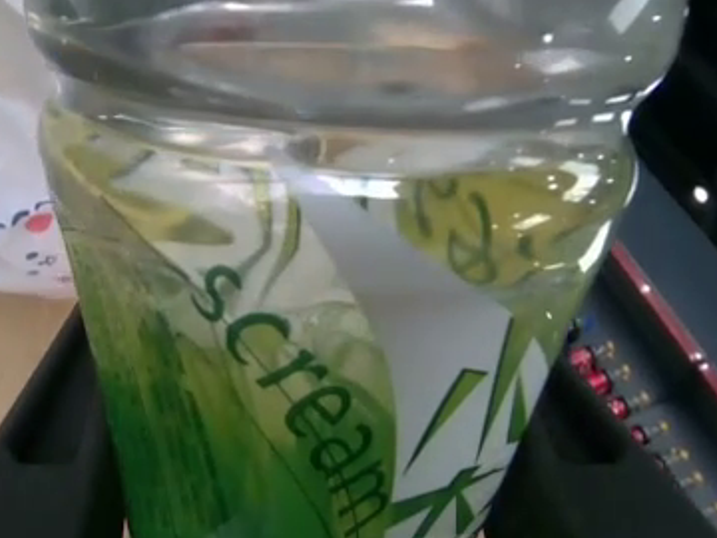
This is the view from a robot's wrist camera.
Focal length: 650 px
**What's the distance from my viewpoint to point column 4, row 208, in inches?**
The camera is 8.9 in from point column 4, row 208.

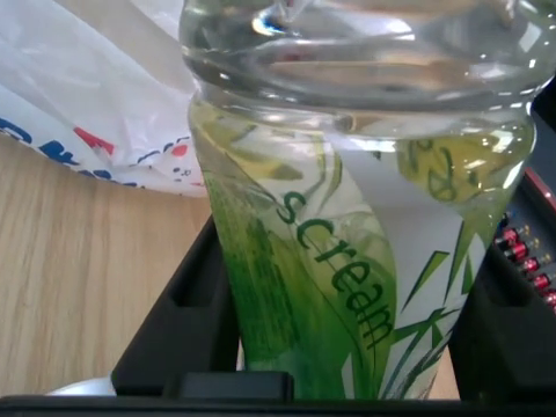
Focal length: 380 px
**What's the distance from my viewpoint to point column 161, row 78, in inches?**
The camera is 11.1 in from point column 161, row 78.

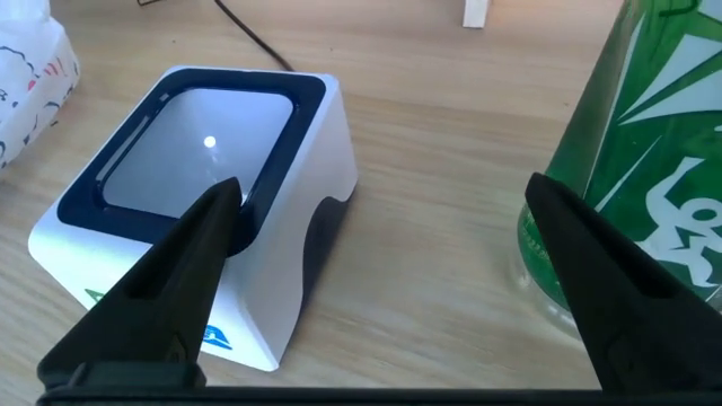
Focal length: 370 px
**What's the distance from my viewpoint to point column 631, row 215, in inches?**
The camera is 4.5 in from point column 631, row 215.

